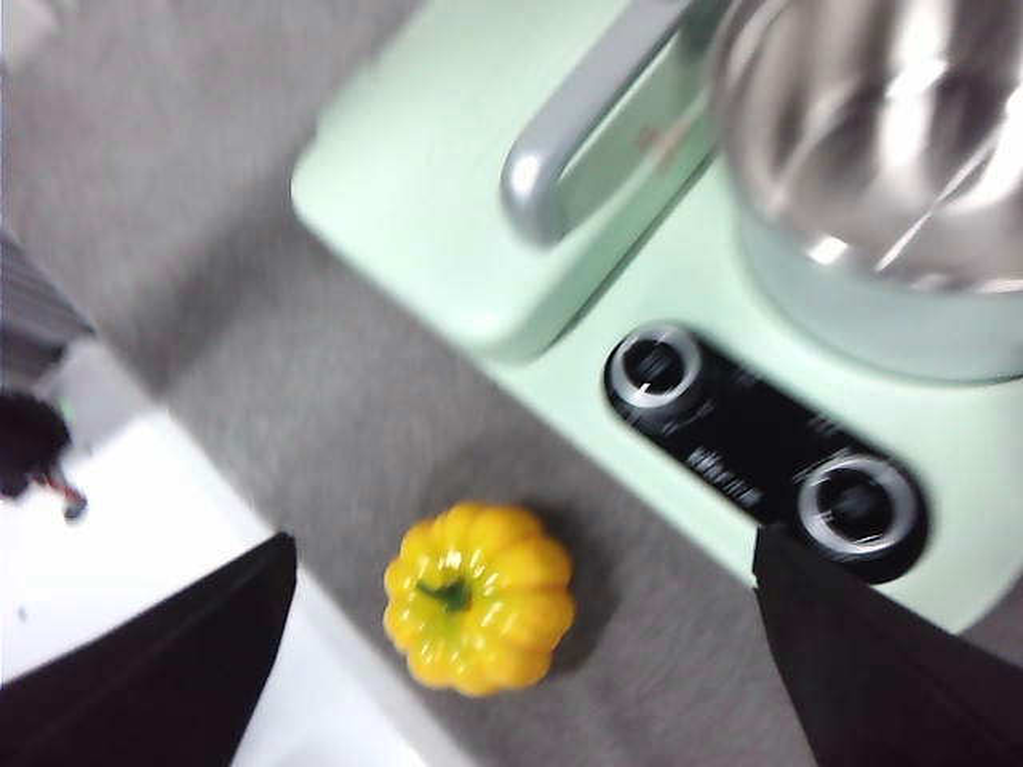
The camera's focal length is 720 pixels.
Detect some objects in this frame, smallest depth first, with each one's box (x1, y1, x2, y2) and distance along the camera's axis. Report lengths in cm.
- stainless steel pot: [710, 0, 1023, 382]; 27.3 cm
- mint green toy stove: [293, 0, 1023, 631]; 27.4 cm
- yellow toy pumpkin: [384, 502, 575, 697]; 30.1 cm

